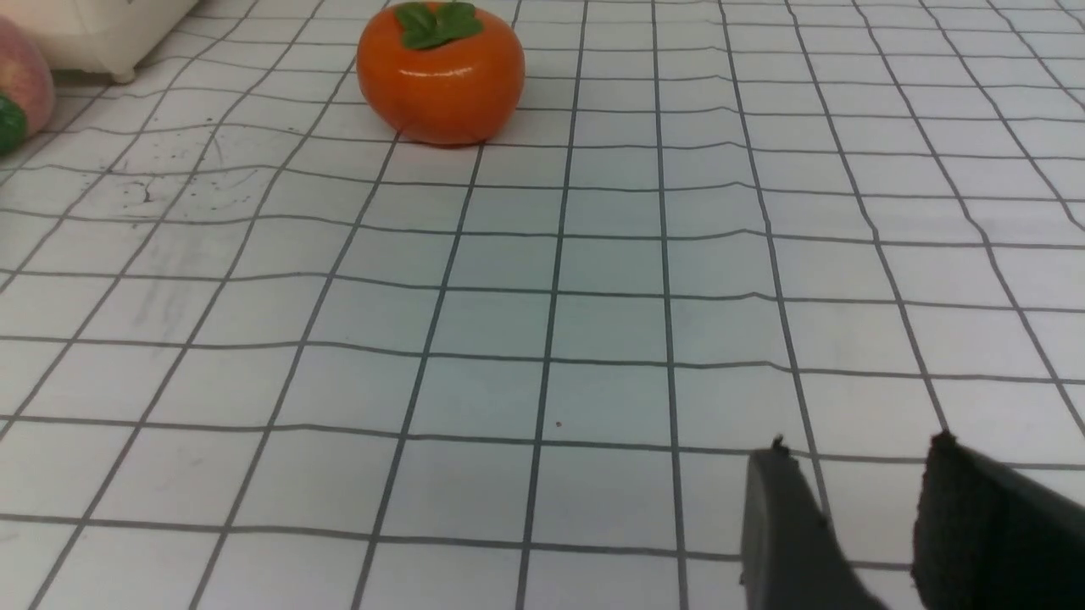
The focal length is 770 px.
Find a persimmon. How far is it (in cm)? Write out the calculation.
Pixel: (438, 47)
Edge pixels: (358, 77), (524, 70)
Size in pixels = sqrt((524 - 358)^2 + (77 - 70)^2) = 166 px
Real size: about 8.3 cm
Distance = focal length * real size / size in pixels = 770 * 8.3 / 166 = 38.5 cm
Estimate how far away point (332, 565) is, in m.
0.238
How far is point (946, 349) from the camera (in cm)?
30.0
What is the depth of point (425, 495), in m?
0.256
